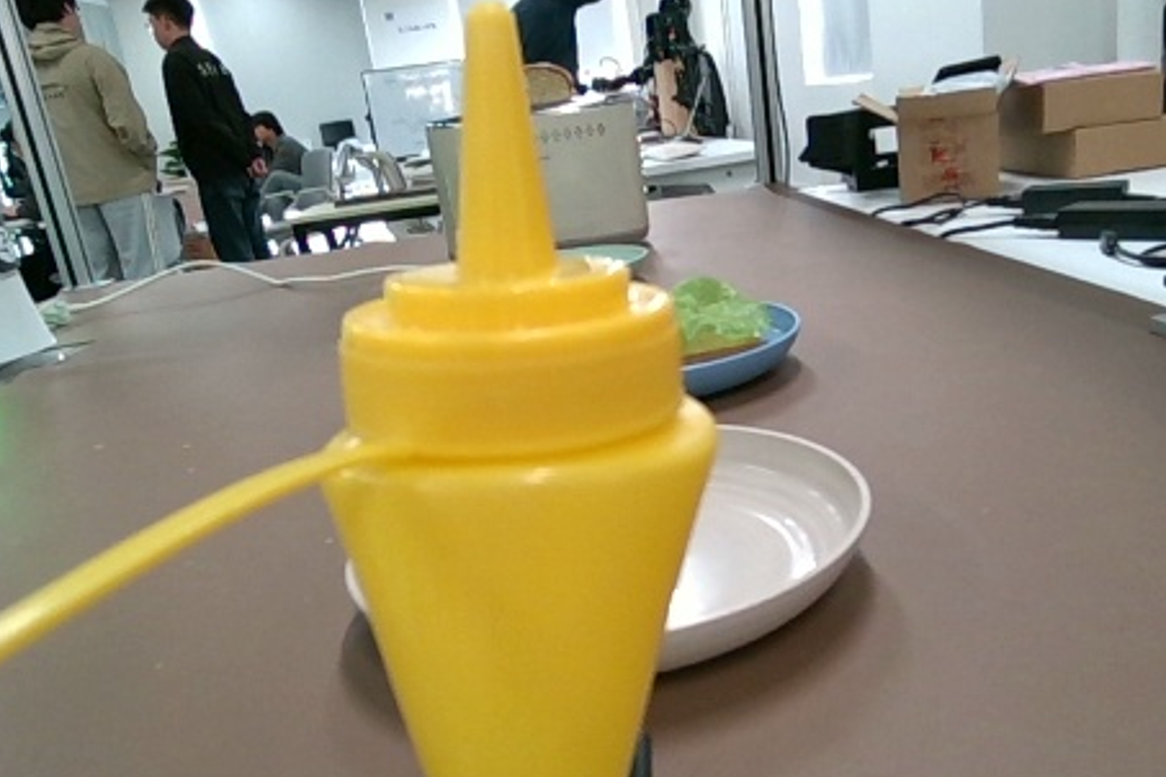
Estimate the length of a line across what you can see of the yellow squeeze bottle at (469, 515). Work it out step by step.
Real size: about 3.7 cm
Endpoints: (325, 481), (678, 564)
Size in pixels = sqrt((678 - 325)^2 + (564 - 481)^2) = 363 px
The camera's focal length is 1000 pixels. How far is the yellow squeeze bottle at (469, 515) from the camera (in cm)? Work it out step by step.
Distance = focal length * real size / size in pixels = 1000 * 3.7 / 363 = 10.2 cm
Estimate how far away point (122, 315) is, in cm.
124.4
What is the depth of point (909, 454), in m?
0.476
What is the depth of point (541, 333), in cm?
9.9
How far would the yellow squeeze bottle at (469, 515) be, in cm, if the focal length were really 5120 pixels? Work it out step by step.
Distance = focal length * real size / size in pixels = 5120 * 3.7 / 363 = 52.2 cm
